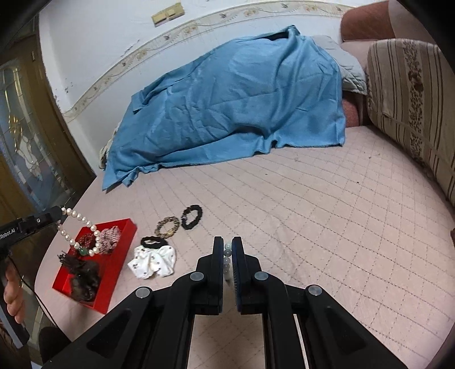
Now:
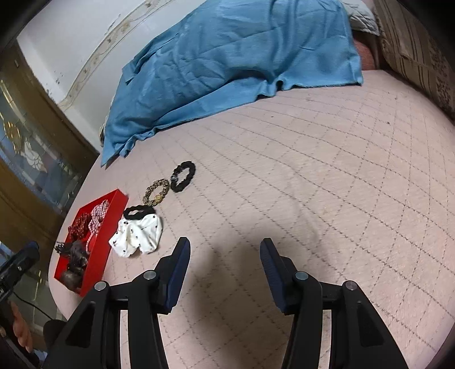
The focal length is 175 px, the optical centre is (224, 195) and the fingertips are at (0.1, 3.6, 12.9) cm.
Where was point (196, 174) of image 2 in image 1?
[203, 216]
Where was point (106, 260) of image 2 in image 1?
[117, 279]
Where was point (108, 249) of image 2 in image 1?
[119, 270]
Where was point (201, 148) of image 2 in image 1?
[206, 194]
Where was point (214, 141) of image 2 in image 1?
[218, 190]
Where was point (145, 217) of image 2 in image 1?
[161, 247]
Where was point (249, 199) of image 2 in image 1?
[247, 240]
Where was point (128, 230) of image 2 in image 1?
[149, 256]
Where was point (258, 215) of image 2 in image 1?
[253, 252]
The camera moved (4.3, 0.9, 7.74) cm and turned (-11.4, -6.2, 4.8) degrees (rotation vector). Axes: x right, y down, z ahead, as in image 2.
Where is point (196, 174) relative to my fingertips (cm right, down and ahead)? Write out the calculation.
In image 1: (203, 216)
Lens distortion: small
With the camera's turn undone = (203, 216) rotated by (11.4, 6.2, -4.8) degrees = (222, 182)
Shift in x = 222 - 196 = 26 px
Pixels from centre = 222 - 224 = -2 px
Depth = (focal length * move right - pixels from centre * move ahead) / shift = (175 * 4.3 - (-2) * 7.74) / 26 = (752.5 - (-15.48)) / 26 = 767.98 / 26 = 29.5 cm
Right of the camera: about -4.8 cm
Down from the camera: about -3.7 cm
From the fingertips = (right, down, depth) - fingertips = (-4.8, -3.7, 29.5) - (0.1, 3.6, 12.9) = (-4.9, -7.3, 16.6) cm
Would the fingertips close on that exact spot? no
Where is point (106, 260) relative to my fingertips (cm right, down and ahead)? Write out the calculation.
In image 1: (117, 279)
Lens distortion: too large to triangulate
Depth by eye: about 25.2 cm
Right of the camera: about -21.7 cm
Down from the camera: about 12.0 cm
From the fingertips = (right, down, depth) - fingertips = (-21.7, 12.0, 25.2) - (0.1, 3.6, 12.9) = (-21.8, 8.4, 12.3) cm
Would the fingertips close on that exact spot? no
